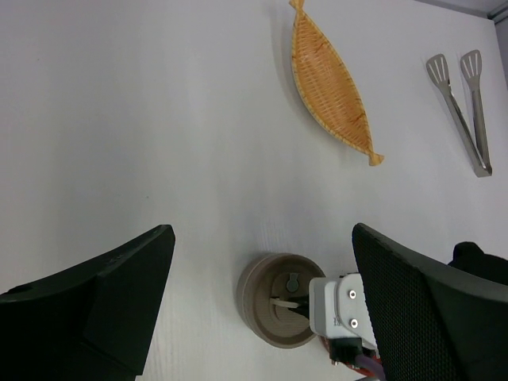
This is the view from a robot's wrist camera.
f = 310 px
Determine if the orange woven leaf-shaped dish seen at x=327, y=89 is positioned left of the end effector.
Answer: No.
Approach-axis distance from fingertips to the orange woven leaf-shaped dish, please.
Answer: 38.9 centimetres.
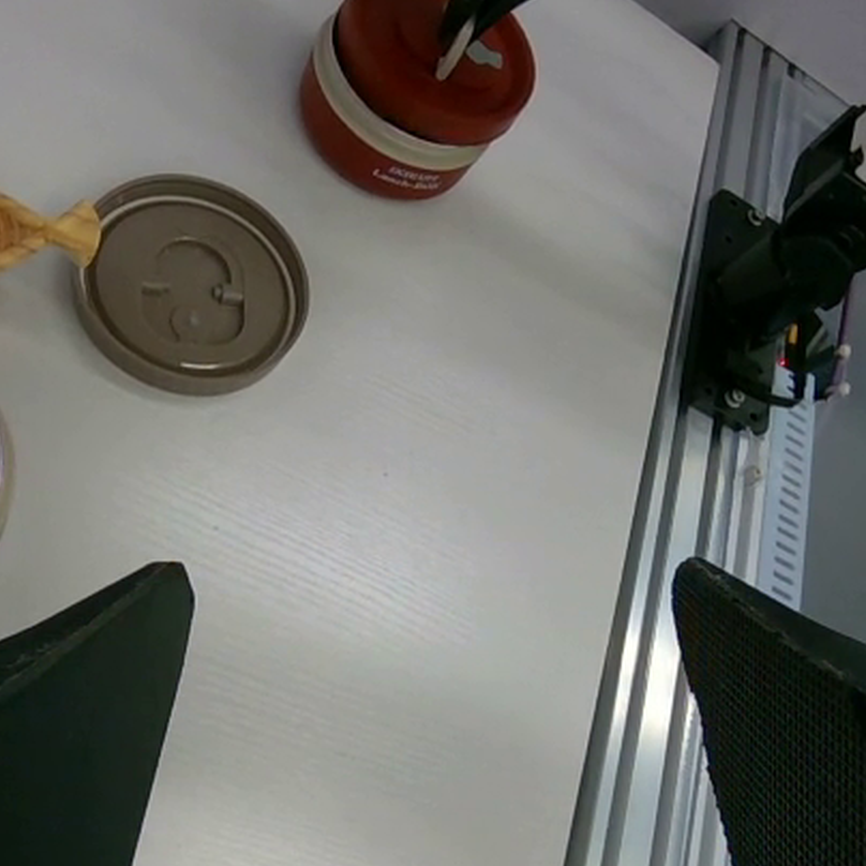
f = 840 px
Determine if the red round lid is positioned left of the end effector.
Answer: Yes.
Approach-axis distance from fingertips to the red round lid, please.
Answer: 39.5 centimetres.
